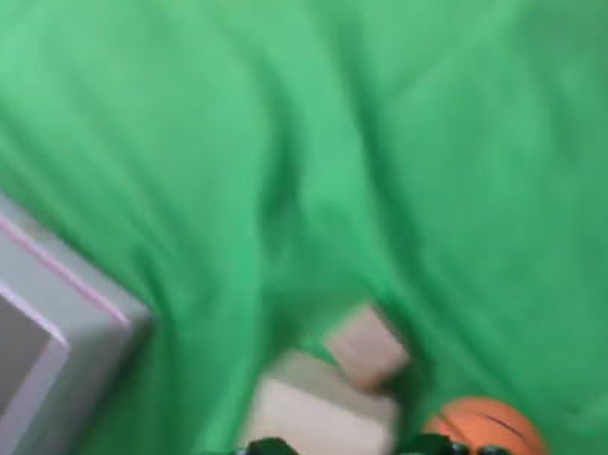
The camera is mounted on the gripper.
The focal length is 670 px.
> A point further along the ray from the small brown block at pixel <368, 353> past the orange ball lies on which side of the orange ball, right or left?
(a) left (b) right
(b)
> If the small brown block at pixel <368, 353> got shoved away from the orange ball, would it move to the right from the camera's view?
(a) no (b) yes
(a)
